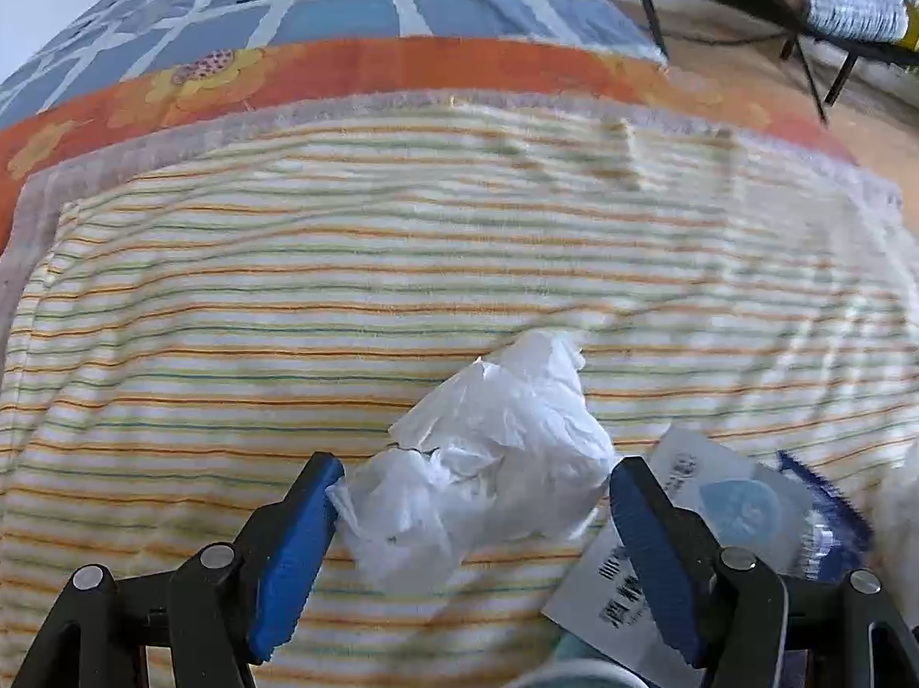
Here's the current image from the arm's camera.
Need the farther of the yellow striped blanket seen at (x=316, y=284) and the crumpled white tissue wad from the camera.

the yellow striped blanket

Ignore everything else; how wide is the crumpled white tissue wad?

approx. 4.4 cm

